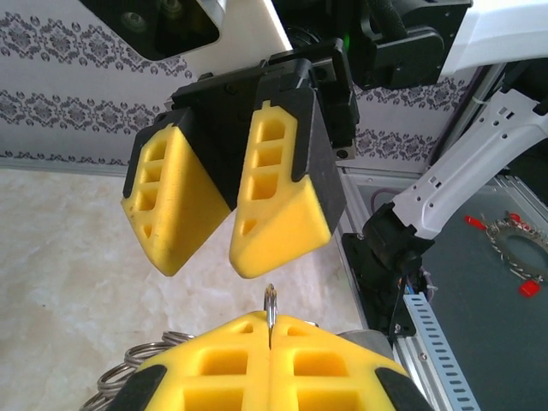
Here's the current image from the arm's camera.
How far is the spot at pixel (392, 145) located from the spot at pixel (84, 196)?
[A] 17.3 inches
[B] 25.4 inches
[B] 25.4 inches
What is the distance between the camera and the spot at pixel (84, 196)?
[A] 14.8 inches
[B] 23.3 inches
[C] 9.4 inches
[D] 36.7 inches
[B] 23.3 inches
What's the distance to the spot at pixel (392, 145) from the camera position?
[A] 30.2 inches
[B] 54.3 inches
[A] 30.2 inches
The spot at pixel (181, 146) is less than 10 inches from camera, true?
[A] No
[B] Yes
[B] Yes
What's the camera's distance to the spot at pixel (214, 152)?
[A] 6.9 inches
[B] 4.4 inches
[A] 6.9 inches
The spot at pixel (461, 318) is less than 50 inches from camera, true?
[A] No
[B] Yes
[B] Yes
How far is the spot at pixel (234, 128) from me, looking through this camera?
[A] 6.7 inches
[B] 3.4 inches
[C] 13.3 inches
[A] 6.7 inches
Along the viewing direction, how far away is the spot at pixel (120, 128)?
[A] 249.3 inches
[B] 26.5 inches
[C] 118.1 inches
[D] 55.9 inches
[B] 26.5 inches
